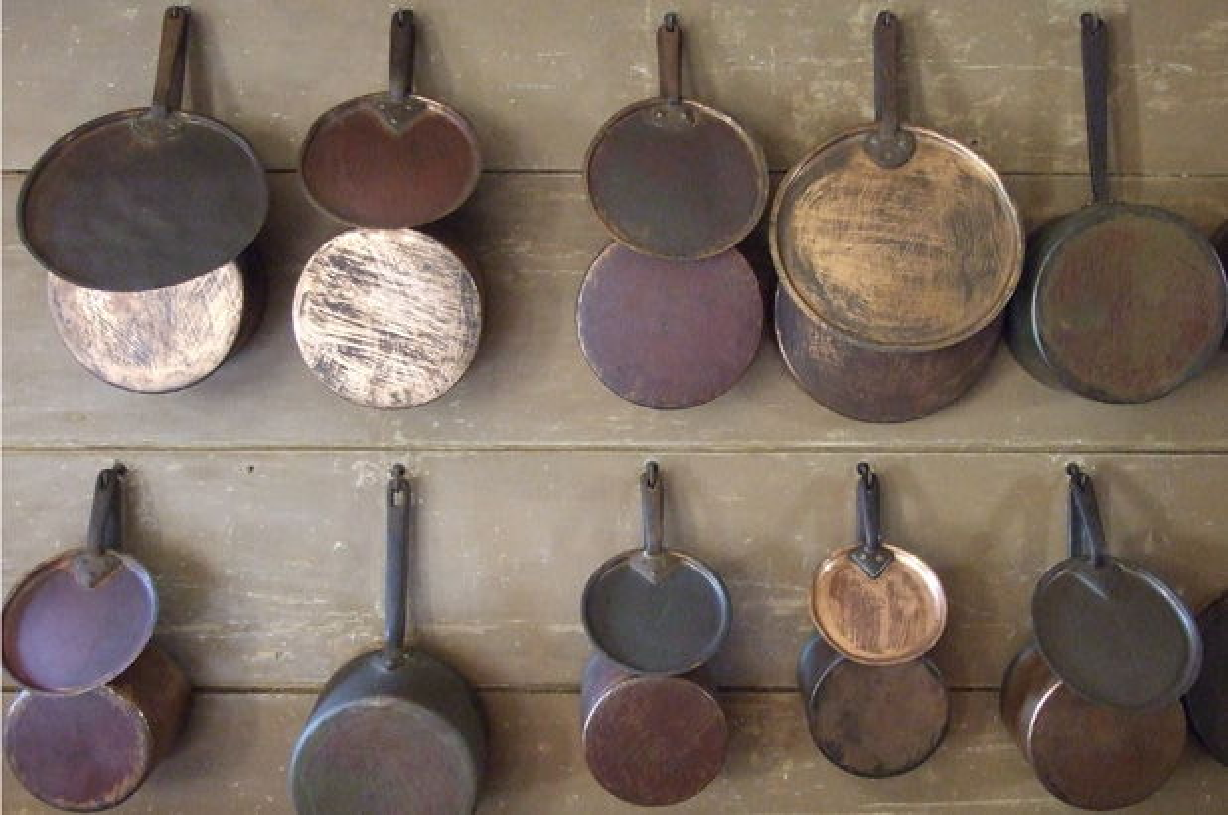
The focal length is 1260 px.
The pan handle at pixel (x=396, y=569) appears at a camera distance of 137 cm.
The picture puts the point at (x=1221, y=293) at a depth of 133 cm.
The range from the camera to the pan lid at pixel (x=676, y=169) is 132 cm.
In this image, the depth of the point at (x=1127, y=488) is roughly 142 cm.
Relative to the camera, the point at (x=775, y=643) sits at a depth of 143 cm.
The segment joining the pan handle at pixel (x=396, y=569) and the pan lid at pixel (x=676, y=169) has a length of 52 cm.
